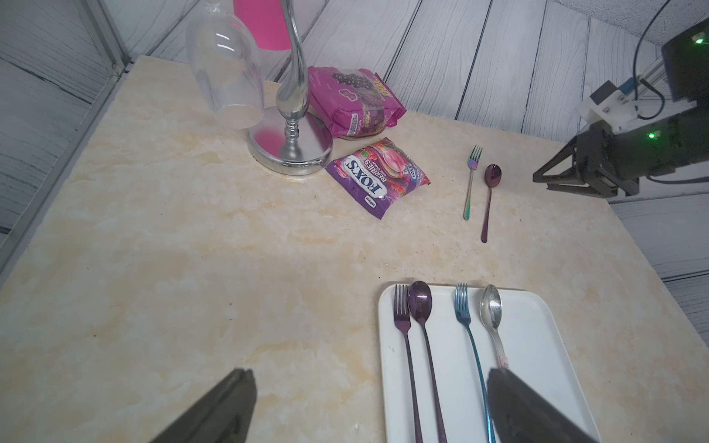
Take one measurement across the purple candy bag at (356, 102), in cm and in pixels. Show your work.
True span ≈ 13.1 cm
Opposite edges: (355, 138), (357, 69)
Span in pixels = √((357 - 355)² + (138 - 69)²) = 69 px
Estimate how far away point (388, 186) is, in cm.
41.6
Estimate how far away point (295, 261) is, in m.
0.340
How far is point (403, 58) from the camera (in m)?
0.553
